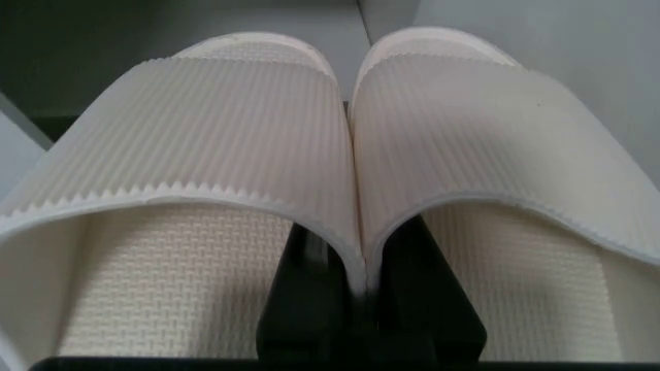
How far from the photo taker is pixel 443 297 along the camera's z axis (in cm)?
7.1

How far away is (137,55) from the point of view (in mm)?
363

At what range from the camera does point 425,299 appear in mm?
71

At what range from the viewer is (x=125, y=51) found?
1.194 ft

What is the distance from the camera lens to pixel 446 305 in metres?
0.069
